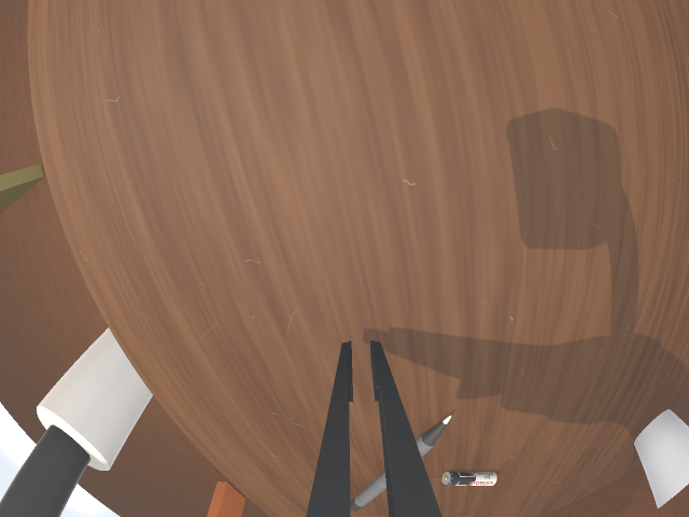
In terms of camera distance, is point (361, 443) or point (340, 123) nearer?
point (340, 123)

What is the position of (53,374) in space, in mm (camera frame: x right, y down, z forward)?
(-1689, 671, 1100)

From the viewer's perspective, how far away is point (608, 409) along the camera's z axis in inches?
5.79

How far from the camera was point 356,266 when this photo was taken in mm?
105

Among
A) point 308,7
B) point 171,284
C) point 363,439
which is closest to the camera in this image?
point 308,7

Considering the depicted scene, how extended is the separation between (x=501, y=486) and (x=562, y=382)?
133mm

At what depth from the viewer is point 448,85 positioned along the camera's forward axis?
80mm

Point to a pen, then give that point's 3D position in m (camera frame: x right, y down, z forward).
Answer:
[380, 484], at (0.023, 0.142, 0.155)

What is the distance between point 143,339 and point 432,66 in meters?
0.165

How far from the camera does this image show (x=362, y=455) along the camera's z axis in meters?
0.152

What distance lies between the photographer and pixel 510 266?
0.339ft

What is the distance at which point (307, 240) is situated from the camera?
0.101m

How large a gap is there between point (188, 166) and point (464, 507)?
32.5 cm

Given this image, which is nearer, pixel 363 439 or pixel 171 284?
pixel 171 284

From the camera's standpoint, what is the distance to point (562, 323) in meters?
0.114

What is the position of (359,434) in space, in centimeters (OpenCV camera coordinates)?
(0.8, 9.3, 14.3)

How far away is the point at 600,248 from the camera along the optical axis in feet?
0.325

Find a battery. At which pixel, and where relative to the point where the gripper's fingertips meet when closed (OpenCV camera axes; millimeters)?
(468, 478), offset (78, 117, 52)

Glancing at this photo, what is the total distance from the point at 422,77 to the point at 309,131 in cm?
3.9
